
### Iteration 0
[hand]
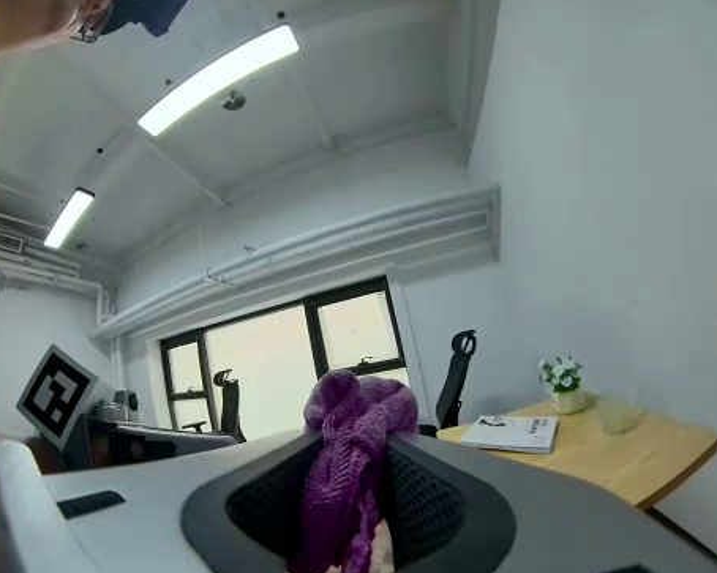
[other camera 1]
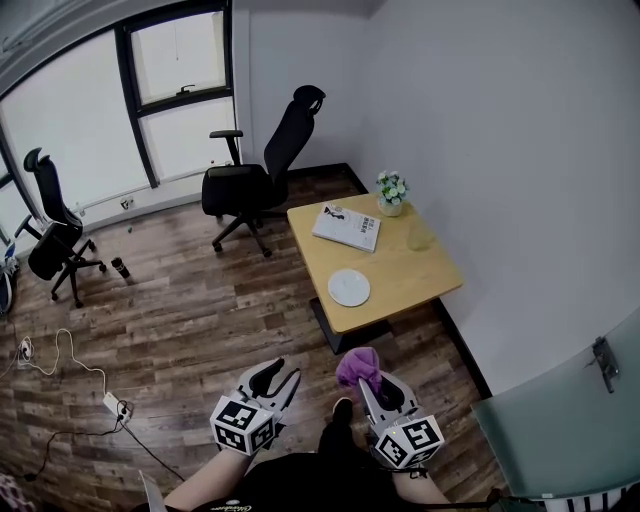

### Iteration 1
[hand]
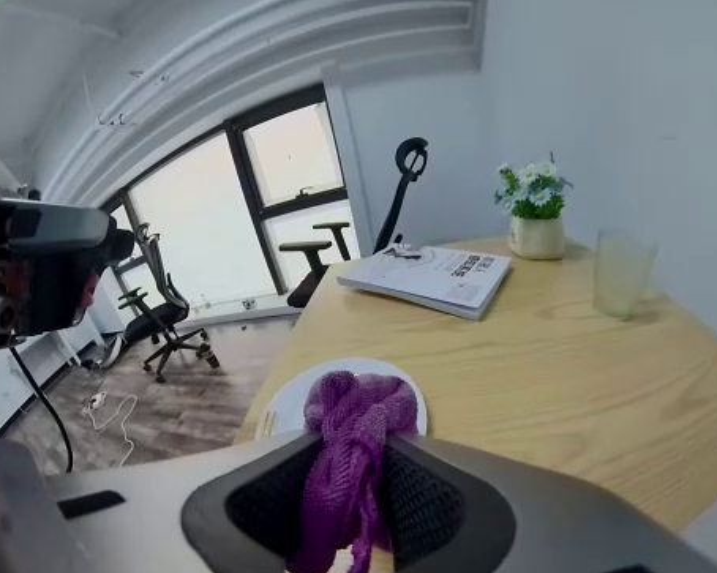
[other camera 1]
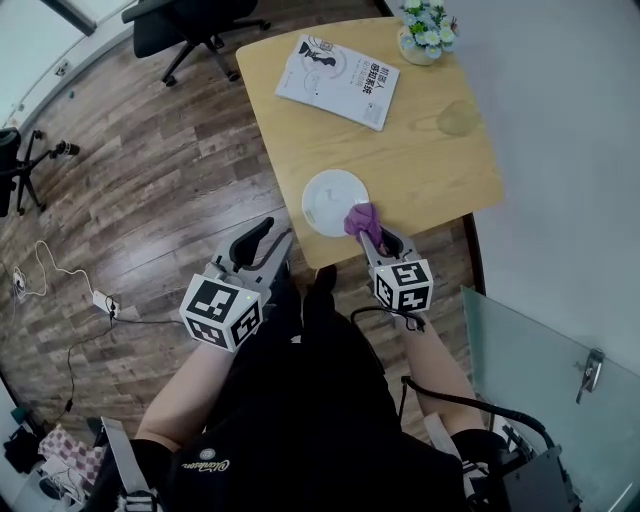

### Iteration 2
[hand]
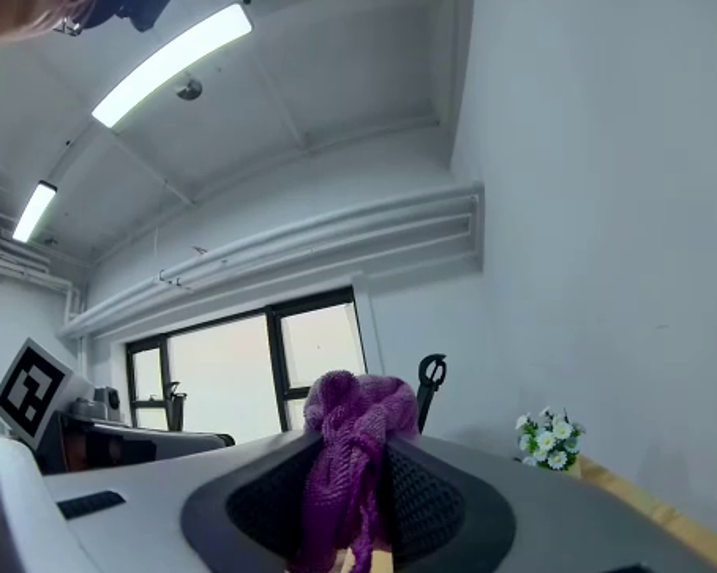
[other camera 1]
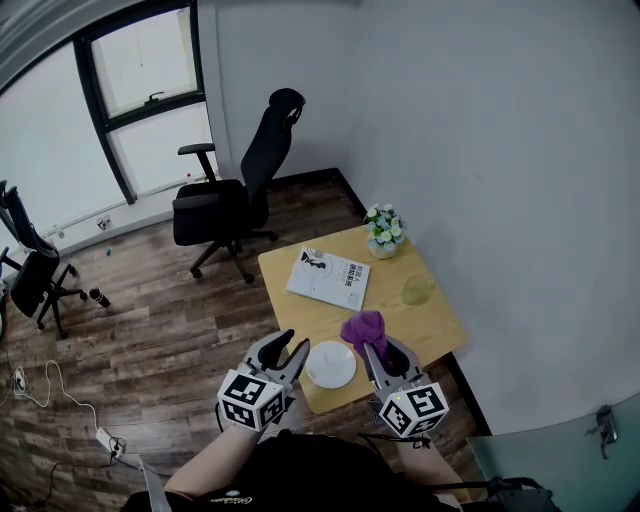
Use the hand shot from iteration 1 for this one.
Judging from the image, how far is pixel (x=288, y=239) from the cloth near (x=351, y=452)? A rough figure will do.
8 feet.
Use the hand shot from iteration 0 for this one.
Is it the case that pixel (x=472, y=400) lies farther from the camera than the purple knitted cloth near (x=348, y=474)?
Yes.
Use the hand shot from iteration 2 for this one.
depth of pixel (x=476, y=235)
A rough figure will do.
6 feet.
